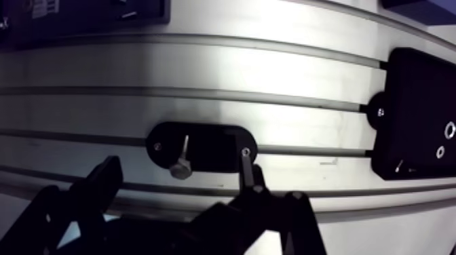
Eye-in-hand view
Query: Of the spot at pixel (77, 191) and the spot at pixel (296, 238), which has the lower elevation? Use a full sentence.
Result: Of the spot at pixel (77, 191) and the spot at pixel (296, 238), the spot at pixel (77, 191) is lower.
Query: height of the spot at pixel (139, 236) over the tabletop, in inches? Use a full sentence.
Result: Measured up from the tabletop, the spot at pixel (139, 236) is at 6.2 inches.
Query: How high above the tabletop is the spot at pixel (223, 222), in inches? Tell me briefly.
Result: The spot at pixel (223, 222) is 6.1 inches above the tabletop.
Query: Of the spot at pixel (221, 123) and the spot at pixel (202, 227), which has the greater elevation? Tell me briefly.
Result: The one that's higher is the spot at pixel (202, 227).
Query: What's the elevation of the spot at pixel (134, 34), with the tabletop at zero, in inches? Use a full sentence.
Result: Relative to the tabletop, the height of the spot at pixel (134, 34) is 0.0 inches.
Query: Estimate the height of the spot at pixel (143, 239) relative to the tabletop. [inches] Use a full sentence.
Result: Measured up from the tabletop, the spot at pixel (143, 239) is at 6.3 inches.
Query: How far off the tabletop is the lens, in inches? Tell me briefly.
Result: The camera is 9.3 inches above the tabletop.
